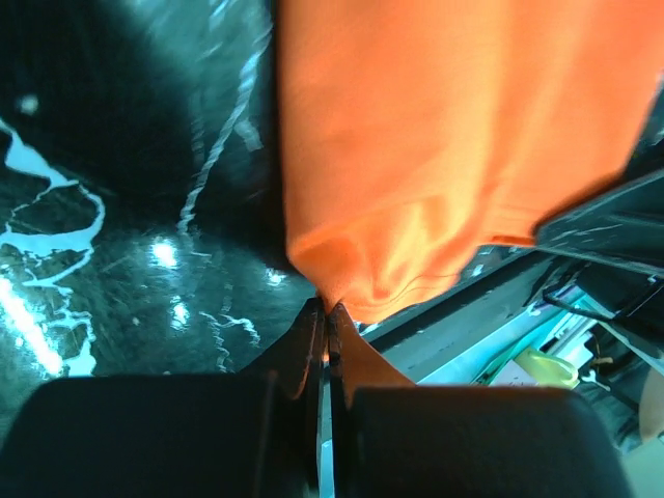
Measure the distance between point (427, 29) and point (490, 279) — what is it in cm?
27.8

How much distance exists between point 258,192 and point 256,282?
0.042 metres

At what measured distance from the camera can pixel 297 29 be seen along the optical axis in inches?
3.57

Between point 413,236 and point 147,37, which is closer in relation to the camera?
point 147,37

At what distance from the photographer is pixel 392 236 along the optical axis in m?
0.148

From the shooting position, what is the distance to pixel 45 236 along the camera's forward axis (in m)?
0.091

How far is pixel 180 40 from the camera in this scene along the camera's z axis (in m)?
0.081

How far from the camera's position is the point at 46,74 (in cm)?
7.2

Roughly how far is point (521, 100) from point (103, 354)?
0.165 meters

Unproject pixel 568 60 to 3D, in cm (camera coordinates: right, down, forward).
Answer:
(8.2, -6.7, 14.0)

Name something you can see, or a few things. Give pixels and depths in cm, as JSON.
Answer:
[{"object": "orange t-shirt", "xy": [446, 157], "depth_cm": 13.7}]

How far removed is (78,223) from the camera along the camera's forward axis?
0.308 ft

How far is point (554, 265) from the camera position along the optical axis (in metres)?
0.418

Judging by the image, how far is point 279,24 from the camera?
9.0 cm

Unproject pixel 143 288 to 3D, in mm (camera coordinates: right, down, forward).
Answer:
(-56, 11, 119)

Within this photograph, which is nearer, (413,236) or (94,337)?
(94,337)

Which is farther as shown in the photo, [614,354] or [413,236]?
[614,354]
